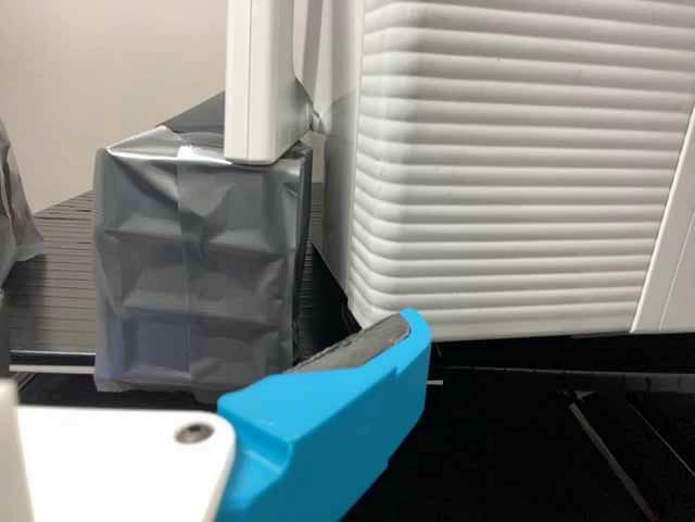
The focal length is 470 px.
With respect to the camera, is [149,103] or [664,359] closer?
[664,359]

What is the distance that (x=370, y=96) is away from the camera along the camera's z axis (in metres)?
0.185

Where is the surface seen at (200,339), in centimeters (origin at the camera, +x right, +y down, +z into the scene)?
(-6.9, 3.7, 22.4)

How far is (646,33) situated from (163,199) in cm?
19.4

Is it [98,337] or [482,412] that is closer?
[98,337]

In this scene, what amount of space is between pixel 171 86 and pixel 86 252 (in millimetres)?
554

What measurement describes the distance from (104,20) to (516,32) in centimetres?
88.6

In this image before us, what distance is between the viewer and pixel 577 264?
200 mm

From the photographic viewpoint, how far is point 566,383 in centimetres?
29.5

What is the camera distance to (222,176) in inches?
7.66

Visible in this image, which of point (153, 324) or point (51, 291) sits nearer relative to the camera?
point (153, 324)

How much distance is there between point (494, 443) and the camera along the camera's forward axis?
29.6 cm

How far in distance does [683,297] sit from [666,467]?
12.0 centimetres

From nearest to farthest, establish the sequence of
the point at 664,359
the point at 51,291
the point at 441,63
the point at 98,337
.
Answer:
the point at 441,63, the point at 98,337, the point at 664,359, the point at 51,291

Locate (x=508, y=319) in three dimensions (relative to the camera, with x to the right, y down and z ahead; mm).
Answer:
(70, 25, 205)

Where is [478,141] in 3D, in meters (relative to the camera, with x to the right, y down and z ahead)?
(0.049, -0.045, 0.179)

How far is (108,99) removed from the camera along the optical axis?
880 millimetres

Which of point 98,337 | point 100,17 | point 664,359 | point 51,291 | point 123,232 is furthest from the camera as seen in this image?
point 100,17

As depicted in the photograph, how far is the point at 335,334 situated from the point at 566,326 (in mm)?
131

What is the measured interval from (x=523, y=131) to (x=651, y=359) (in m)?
0.194

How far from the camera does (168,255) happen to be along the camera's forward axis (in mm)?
208

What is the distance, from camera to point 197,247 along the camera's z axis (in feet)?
0.676

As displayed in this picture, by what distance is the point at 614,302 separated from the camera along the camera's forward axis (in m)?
0.210
